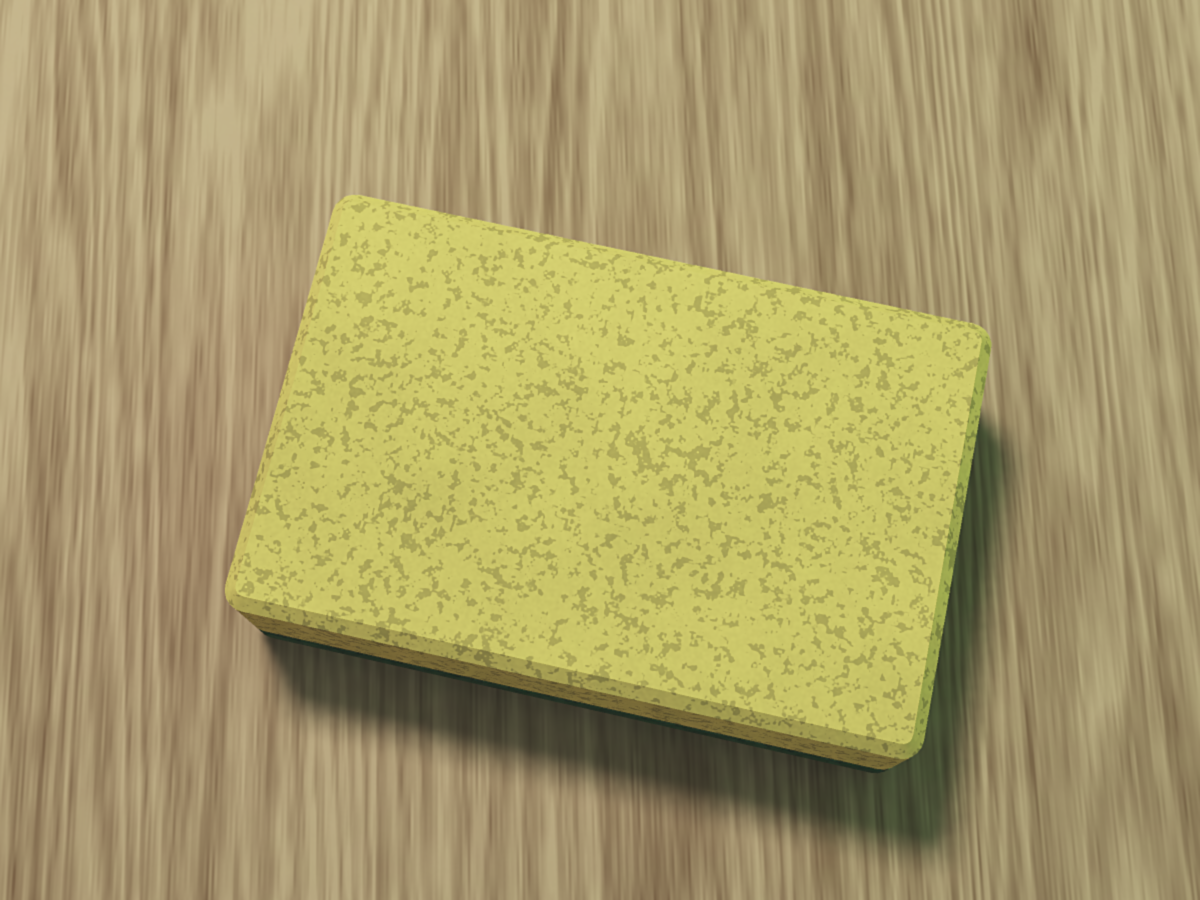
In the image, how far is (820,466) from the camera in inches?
10.33

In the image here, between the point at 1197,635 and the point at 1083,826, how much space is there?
3.8 centimetres

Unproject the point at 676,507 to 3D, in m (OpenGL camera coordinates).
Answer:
(0.012, -0.009, -0.261)

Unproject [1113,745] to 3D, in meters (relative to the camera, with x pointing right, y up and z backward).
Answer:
(0.084, -0.048, -0.279)

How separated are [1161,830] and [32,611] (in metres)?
0.188

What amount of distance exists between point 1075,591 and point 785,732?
64 mm

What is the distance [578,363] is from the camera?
0.267 metres

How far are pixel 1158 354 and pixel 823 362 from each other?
6.9 cm

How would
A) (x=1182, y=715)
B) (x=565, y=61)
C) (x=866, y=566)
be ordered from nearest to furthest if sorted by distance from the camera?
(x=866, y=566)
(x=1182, y=715)
(x=565, y=61)

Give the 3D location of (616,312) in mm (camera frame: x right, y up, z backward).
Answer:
(3, 22, -269)

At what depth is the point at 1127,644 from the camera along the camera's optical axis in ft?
0.928

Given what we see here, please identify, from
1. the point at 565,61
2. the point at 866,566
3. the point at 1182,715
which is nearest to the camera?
the point at 866,566

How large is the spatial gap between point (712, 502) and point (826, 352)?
3.0cm

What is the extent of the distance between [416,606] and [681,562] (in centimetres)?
4.0

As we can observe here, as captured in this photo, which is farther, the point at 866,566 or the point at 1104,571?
the point at 1104,571

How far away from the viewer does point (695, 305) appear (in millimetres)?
269

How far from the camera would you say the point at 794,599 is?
25.7 centimetres

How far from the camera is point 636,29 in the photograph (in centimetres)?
31.3

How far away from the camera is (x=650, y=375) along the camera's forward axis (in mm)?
266

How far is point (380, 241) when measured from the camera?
27.2cm

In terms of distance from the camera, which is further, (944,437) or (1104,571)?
(1104,571)

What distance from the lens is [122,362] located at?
0.296 meters

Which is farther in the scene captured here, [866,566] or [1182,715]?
[1182,715]
